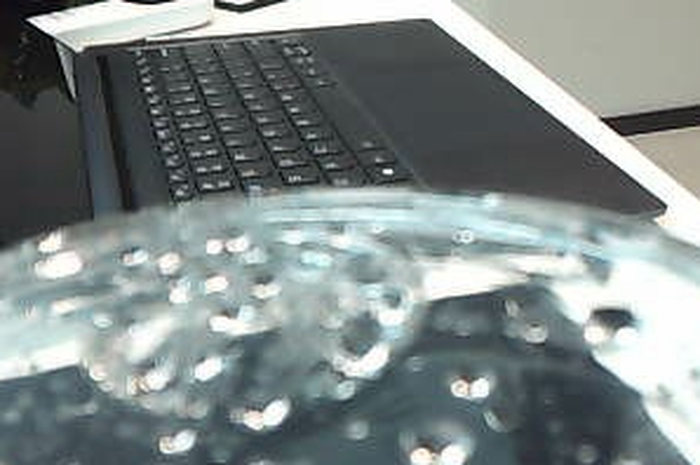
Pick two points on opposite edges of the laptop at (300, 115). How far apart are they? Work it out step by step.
Real size: about 23.6 cm
Edges: (80, 115), (555, 117)
Size in the image = sqrt((555 - 80)^2 + (117 - 115)^2) = 475 px
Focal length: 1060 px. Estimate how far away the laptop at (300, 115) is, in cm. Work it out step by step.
Depth = focal length * real size / size in the image = 1060 * 23.6 / 475 = 52.7 cm
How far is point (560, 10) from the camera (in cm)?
226.3
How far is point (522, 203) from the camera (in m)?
0.435
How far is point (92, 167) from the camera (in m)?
0.472
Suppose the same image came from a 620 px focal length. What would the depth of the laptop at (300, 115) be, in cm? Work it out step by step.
Depth = focal length * real size / size in the image = 620 * 23.6 / 475 = 30.8 cm
